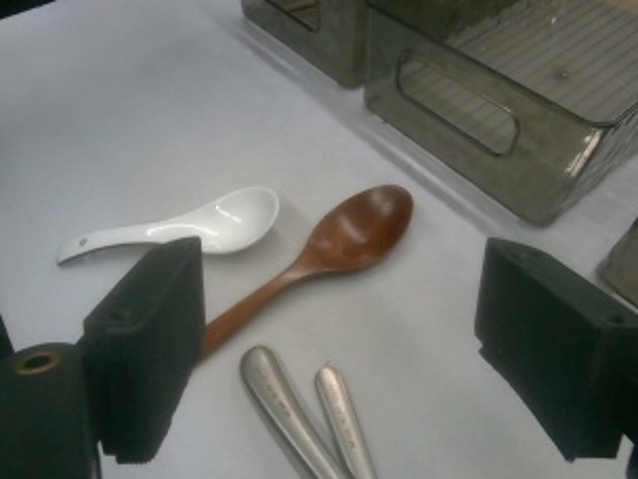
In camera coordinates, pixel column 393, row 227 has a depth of 24.6 cm.
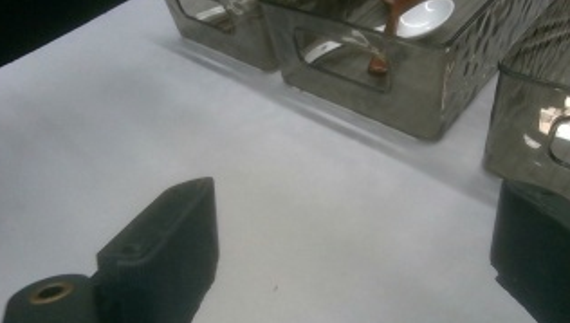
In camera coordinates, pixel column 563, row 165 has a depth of 19.2 cm.
